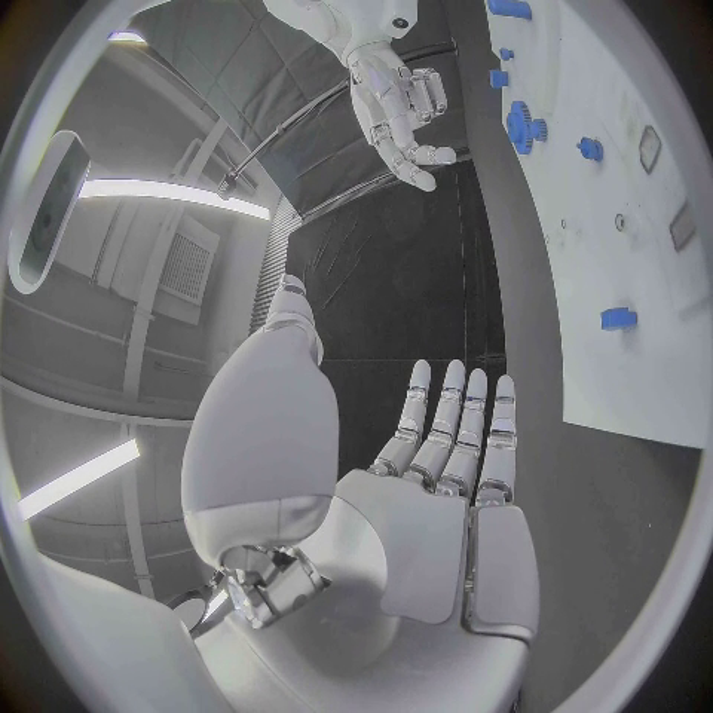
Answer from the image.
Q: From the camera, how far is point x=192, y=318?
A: 1.785 m.
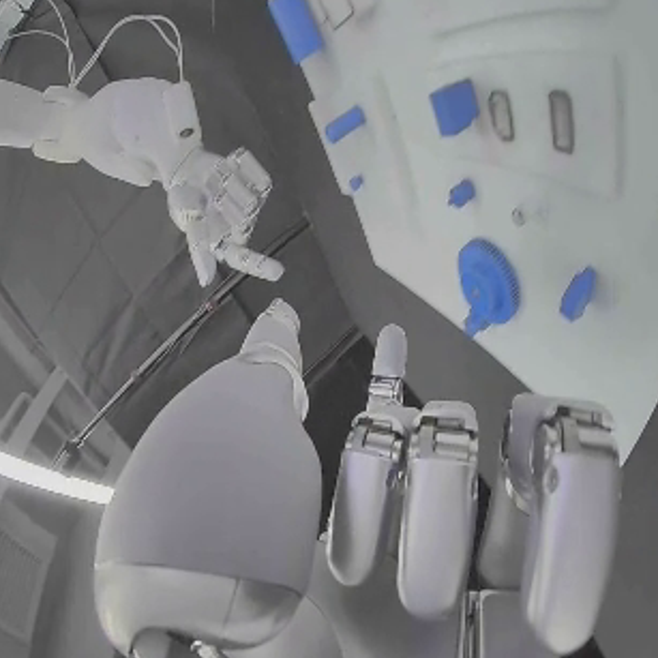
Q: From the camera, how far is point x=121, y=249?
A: 0.991 m.
